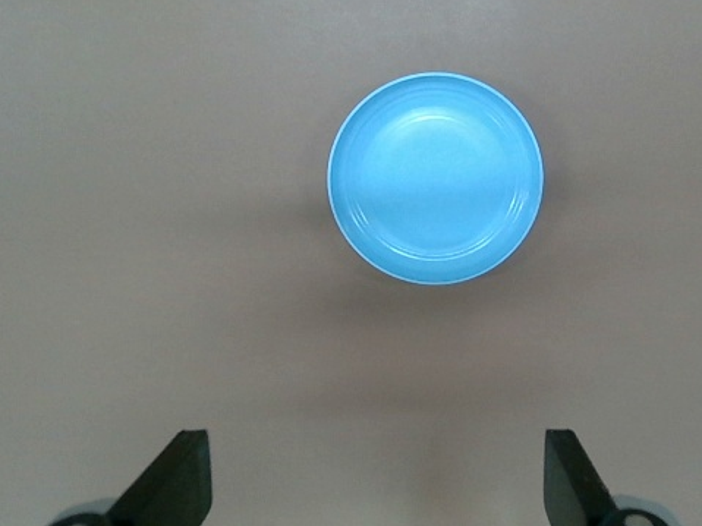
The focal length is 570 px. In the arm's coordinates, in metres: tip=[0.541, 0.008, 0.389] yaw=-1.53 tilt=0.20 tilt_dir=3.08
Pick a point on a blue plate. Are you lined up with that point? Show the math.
Blue plate: at (434, 161)
Spot straight below the gripper: (411, 176)
Offset right in the picture ≈ 0.023 m
Offset up in the picture ≈ 0.014 m
Picture right, in the arm's axes = (cos(yaw), sin(yaw)) = (cos(-1.53), sin(-1.53)) = (0.041, -0.999)
Picture up, in the arm's axes = (-sin(yaw), cos(yaw)) = (0.999, 0.041)
Move = offset right × picture right + offset up × picture up = 0.023 × (0.041, -0.999) + 0.014 × (0.999, 0.041) = (0.015, -0.022) m
Target = tip + move = (0.541, 0.008) + (0.015, -0.022) = (0.556, -0.014) m
Distance to move = √(0.015² + (-0.022)²) = 0.027 m
Lined up (within 0.02 m)? 0.027 ≥ 0.02, so no
